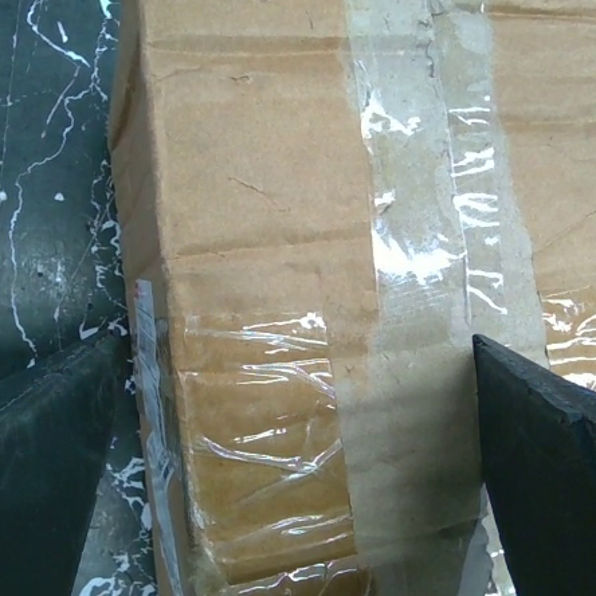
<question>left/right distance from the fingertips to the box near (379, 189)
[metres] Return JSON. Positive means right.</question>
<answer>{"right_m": 0.020}</answer>
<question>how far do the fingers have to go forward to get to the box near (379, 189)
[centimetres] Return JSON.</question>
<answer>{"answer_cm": 1.6}</answer>
